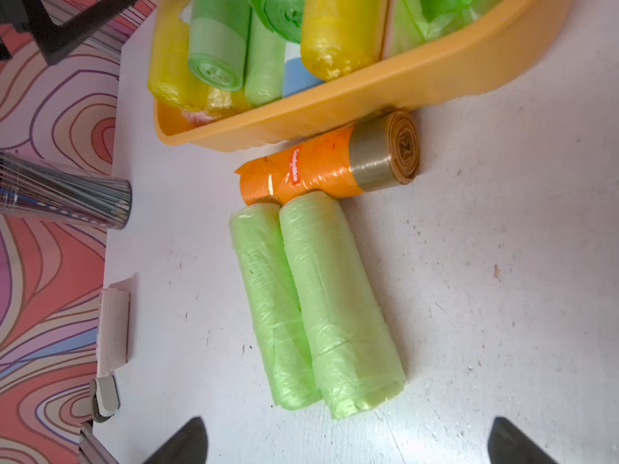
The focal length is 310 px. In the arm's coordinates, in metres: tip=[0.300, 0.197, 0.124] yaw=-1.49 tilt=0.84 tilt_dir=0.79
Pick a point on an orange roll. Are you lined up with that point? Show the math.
Orange roll: at (318, 169)
Going straight down, the gripper lands at: (460, 373)
Offset right in the image ≈ -0.079 m
Offset up in the image ≈ 0.126 m
Image right, in the arm's axes = (cos(yaw), sin(yaw)) = (cos(-1.49), sin(-1.49)) = (0.081, -0.997)
Image up, in the arm's axes = (-sin(yaw), cos(yaw)) = (0.997, 0.081)
Move = offset right × image right + offset up × image up = -0.079 × (0.081, -0.997) + 0.126 × (0.997, 0.081) = (0.119, 0.089) m
Goal = tip + move = (0.300, 0.197) + (0.119, 0.089) = (0.419, 0.286) m
Distance to move = √(0.119² + 0.089²) = 0.149 m
Lined up (within 0.02 m)? 0.149 ≥ 0.02, so no
